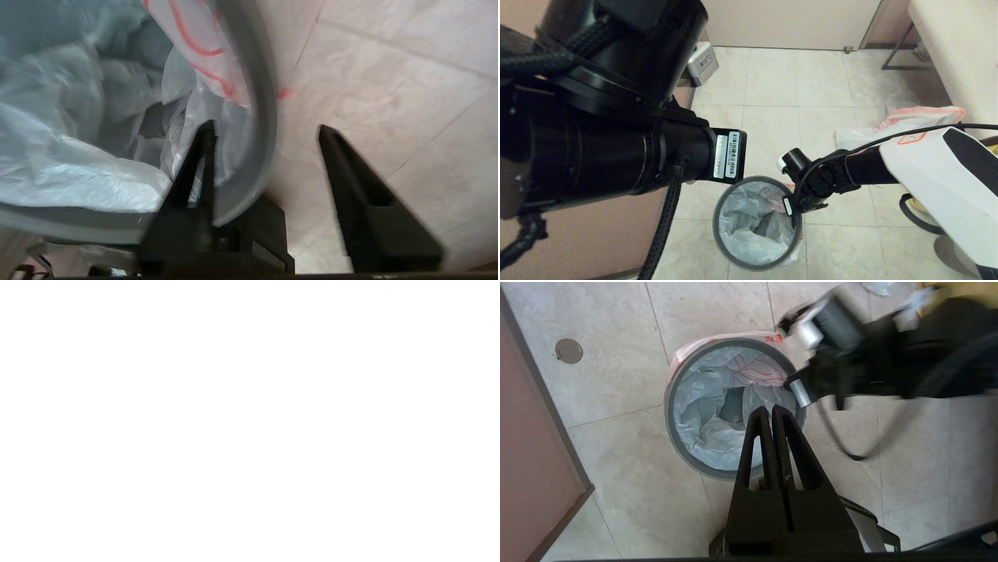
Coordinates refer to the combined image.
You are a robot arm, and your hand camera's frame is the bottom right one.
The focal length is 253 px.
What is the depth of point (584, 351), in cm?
62.9
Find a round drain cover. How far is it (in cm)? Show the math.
Location: (569, 351)
Edge pixels: (569, 338), (569, 363)
Size in the image = 363 − 338 = 25 px
True size ≈ 6.1 cm
Distance = focal length × true size ÷ size in the image = 253 × 6.1 ÷ 25 = 61.7 cm
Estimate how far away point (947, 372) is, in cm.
19.8
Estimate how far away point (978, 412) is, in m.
0.92
